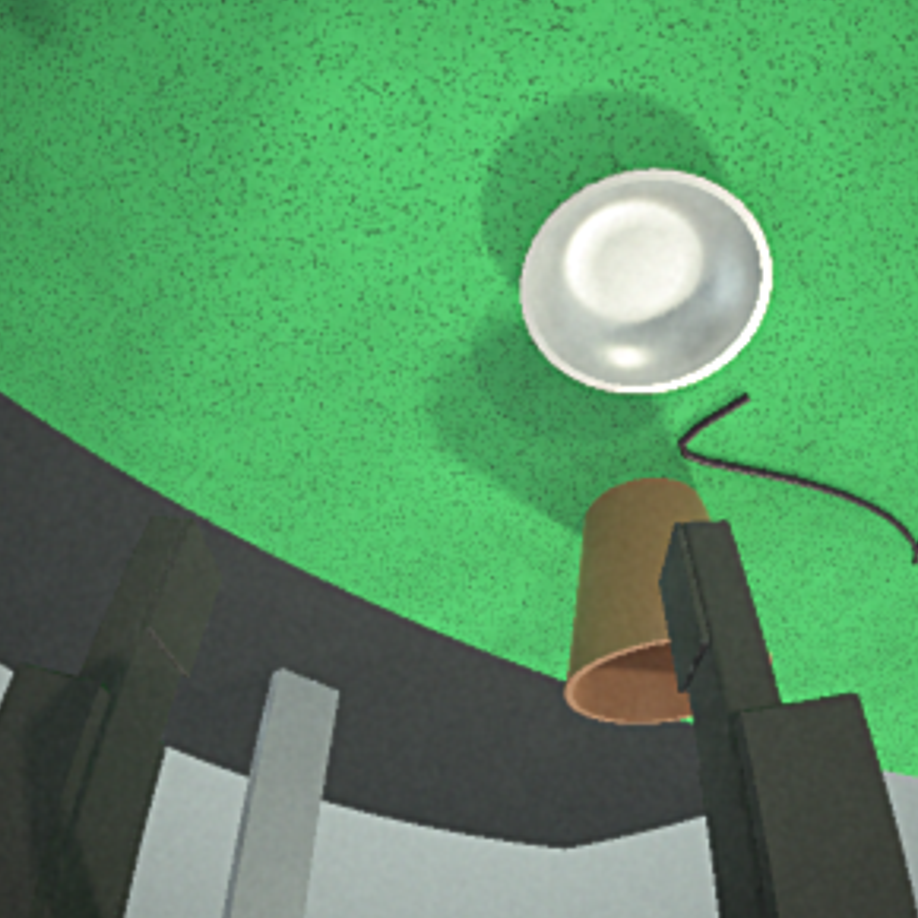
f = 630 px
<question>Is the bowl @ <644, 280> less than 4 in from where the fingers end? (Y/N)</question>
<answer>N</answer>
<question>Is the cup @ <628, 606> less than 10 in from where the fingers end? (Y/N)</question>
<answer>Y</answer>
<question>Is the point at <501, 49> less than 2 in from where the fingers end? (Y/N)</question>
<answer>N</answer>
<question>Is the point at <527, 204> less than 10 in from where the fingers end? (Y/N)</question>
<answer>Y</answer>
